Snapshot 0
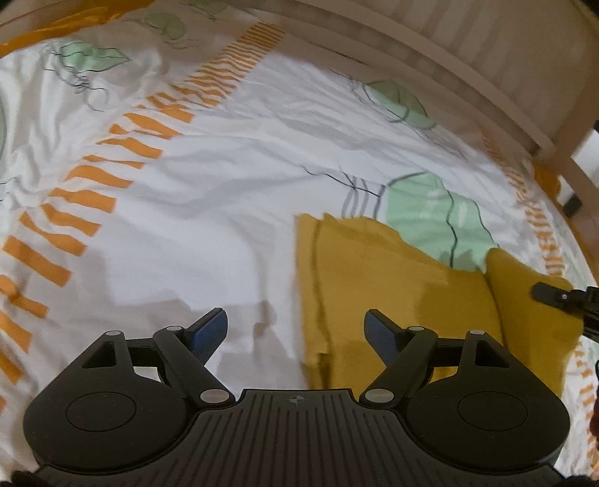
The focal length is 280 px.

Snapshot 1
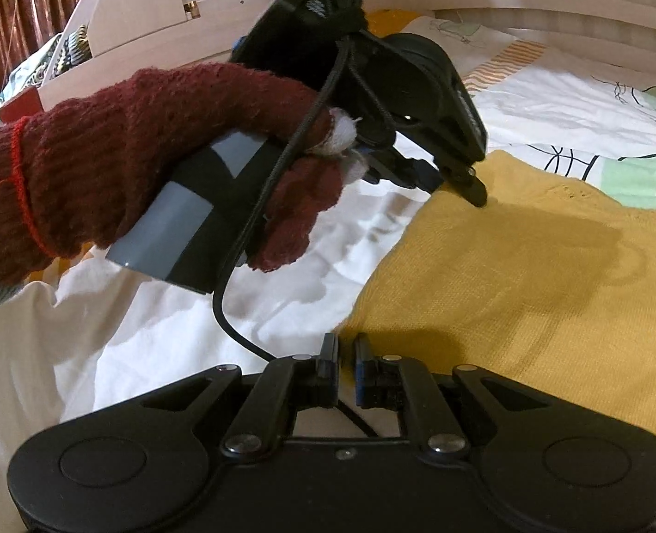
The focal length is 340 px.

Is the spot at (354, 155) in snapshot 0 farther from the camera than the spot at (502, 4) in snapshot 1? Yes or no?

no

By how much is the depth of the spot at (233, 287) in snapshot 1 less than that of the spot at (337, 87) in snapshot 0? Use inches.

12.6 inches

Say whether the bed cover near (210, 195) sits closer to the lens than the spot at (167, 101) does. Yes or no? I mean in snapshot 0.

yes

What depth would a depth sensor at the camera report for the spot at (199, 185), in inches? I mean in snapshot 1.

roughly 4.3 inches

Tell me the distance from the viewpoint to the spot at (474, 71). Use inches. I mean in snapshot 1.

roughly 23.2 inches

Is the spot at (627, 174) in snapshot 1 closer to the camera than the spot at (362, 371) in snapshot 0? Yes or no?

no

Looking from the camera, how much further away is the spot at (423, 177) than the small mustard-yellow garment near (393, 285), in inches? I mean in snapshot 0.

roughly 5.7 inches

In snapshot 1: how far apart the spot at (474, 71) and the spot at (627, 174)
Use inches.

roughly 18.8 inches

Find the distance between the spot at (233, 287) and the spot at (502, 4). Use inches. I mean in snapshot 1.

roughly 43.5 inches

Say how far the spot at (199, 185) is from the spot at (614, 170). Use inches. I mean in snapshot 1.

roughly 13.9 inches

